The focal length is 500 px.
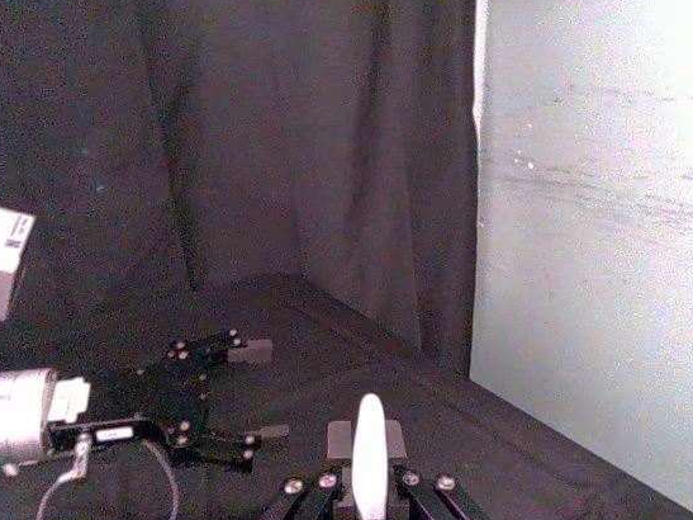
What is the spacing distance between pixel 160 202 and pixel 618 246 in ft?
2.180

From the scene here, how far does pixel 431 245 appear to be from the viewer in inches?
35.09

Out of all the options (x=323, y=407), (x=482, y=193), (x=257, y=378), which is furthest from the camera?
(x=482, y=193)

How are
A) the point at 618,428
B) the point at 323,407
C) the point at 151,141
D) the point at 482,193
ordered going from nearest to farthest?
1. the point at 323,407
2. the point at 151,141
3. the point at 618,428
4. the point at 482,193

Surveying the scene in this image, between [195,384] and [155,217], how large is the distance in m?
0.469

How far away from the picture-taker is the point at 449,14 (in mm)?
759

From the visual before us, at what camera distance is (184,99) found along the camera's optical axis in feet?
2.347

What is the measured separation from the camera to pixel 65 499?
40.7 cm

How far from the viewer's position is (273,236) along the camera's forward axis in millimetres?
858

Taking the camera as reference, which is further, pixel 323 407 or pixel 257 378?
pixel 257 378

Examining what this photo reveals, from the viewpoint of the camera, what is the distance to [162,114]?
2.323 feet

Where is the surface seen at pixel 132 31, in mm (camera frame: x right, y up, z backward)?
(-288, 308, -650)

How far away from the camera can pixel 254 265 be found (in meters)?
0.864

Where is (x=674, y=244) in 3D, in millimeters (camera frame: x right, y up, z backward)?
(413, 20, -637)

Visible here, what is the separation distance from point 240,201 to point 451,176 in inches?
13.94

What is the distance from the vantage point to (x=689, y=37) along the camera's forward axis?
0.571m

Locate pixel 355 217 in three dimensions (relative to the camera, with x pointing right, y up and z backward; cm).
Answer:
(1.5, 7.5, -87.6)

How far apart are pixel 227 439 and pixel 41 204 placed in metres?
0.524

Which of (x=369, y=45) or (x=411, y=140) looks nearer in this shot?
(x=369, y=45)

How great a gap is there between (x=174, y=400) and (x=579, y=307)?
2.098 ft

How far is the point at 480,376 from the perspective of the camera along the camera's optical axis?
97.7 centimetres

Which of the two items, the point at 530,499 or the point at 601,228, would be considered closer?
the point at 530,499

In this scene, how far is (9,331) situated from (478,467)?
65.4 cm
